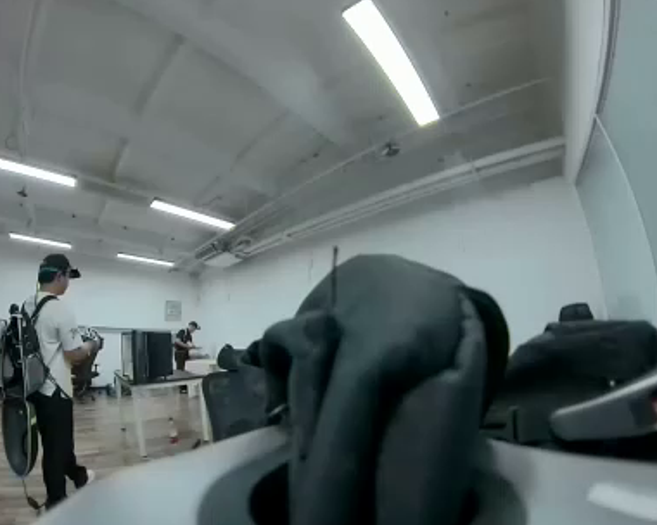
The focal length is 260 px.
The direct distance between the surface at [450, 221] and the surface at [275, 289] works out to 3.31m.
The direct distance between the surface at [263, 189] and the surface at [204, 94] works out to 1.81m.
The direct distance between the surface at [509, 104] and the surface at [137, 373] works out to 4.92m.
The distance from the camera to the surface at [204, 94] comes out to 2.65m.
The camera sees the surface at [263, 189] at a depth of 4.27m.
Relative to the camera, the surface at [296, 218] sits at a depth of 4.74m.
